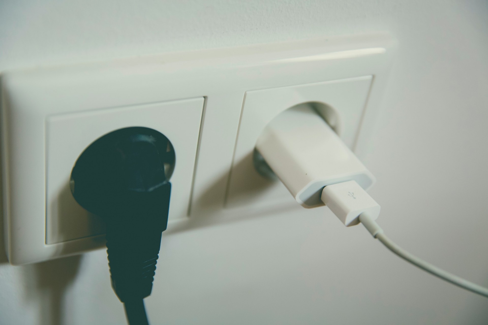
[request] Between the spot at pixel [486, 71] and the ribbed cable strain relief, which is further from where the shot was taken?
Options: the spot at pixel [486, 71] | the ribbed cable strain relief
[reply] the spot at pixel [486, 71]
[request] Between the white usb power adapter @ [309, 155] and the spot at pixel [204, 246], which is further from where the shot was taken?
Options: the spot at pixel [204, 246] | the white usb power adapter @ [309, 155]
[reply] the spot at pixel [204, 246]
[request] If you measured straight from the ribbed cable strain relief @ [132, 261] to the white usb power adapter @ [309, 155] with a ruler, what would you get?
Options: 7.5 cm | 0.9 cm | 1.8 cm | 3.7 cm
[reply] 7.5 cm
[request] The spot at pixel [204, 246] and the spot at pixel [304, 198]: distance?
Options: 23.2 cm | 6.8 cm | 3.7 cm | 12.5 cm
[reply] 6.8 cm
